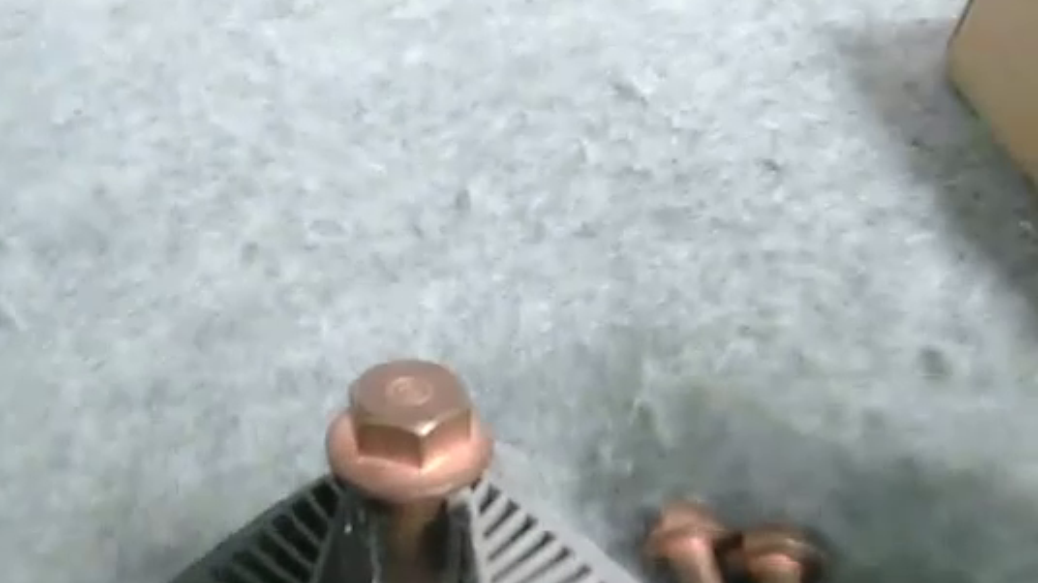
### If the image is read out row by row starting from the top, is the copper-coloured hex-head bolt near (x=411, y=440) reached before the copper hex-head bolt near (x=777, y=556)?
yes

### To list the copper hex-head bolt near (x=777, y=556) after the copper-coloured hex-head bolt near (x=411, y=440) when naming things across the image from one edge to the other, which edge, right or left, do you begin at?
left

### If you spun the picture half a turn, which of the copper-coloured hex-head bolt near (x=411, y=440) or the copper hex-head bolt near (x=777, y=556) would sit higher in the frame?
the copper hex-head bolt

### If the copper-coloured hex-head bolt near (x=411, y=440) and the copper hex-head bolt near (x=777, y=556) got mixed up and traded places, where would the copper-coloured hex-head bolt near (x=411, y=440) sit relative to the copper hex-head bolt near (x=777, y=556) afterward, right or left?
right

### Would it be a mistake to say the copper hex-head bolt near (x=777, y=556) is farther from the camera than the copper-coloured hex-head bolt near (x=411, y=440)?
no

